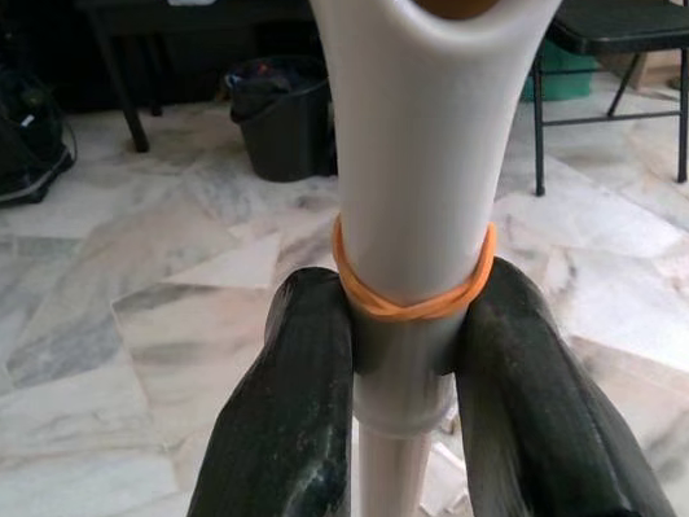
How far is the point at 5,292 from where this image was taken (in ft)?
4.04

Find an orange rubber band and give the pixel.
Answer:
(408, 311)

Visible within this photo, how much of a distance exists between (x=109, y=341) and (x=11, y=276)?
371mm

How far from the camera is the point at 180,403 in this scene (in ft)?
3.21

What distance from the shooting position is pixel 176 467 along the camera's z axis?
88.9 centimetres

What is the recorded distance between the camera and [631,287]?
1.14 m

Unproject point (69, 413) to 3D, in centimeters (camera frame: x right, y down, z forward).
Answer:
(-50.1, 28.3, 97.5)

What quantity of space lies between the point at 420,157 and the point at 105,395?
1.08 metres

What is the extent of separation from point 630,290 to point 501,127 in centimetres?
123.2

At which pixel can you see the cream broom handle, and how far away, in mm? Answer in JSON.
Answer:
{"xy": [411, 197], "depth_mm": 63}

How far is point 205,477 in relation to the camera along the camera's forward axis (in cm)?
6.5

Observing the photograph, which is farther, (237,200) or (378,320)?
(237,200)

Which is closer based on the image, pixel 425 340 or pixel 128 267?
pixel 425 340

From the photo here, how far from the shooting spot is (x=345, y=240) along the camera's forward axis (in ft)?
0.24

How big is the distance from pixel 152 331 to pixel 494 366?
3.731ft

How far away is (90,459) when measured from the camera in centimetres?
91.0

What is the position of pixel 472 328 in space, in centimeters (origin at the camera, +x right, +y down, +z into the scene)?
(1.9, 1.0, 7.8)

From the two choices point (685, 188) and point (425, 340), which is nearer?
point (425, 340)

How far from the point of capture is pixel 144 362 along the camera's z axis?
1.05m
